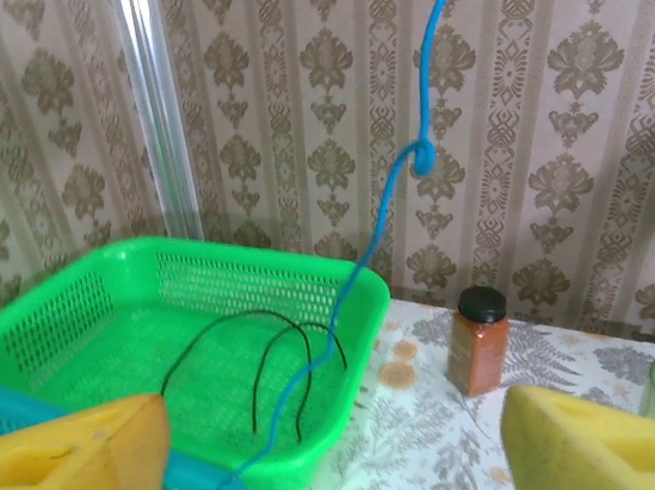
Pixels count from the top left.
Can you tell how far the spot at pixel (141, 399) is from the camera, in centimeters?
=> 8.7 centimeters
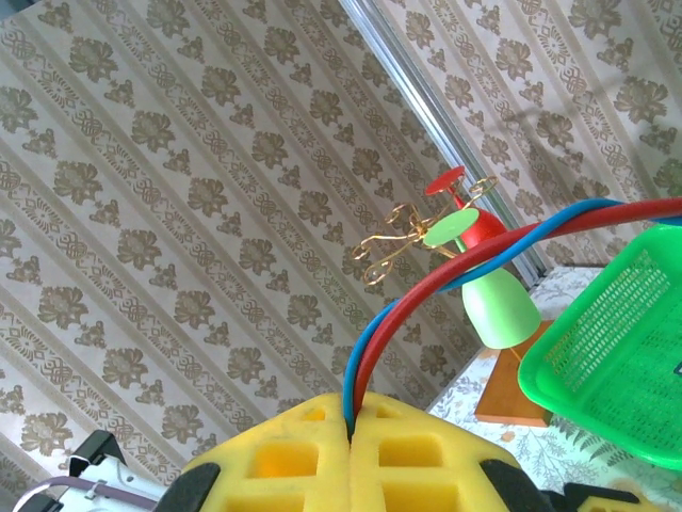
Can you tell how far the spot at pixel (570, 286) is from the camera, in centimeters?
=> 81.9 centimeters
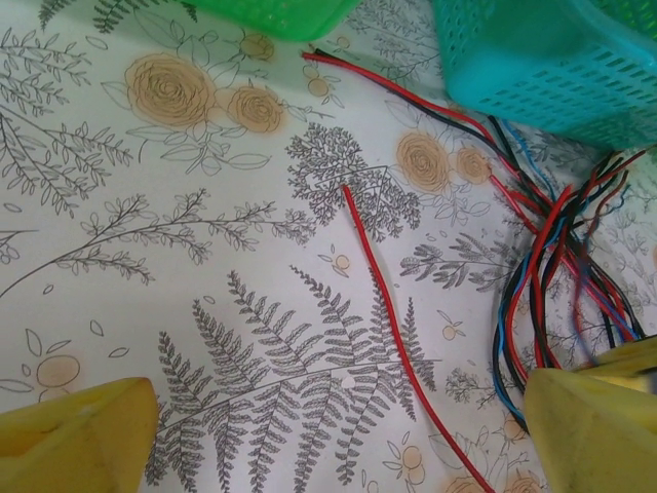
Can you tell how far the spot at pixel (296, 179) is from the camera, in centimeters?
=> 20.5 centimeters
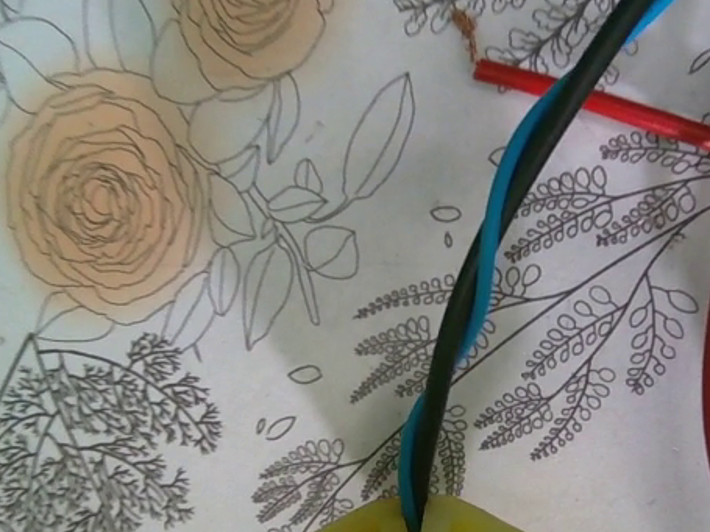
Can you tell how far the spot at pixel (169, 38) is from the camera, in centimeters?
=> 10.5 centimeters
